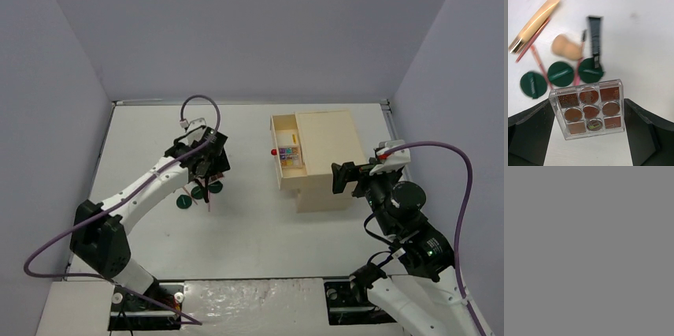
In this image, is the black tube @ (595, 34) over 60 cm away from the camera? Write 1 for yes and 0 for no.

0

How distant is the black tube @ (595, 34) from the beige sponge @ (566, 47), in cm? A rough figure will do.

Looks like 6 cm.

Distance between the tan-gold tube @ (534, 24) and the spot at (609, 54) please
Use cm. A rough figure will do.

approx 15 cm

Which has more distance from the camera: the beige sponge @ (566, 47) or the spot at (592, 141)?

The spot at (592, 141), by depth.

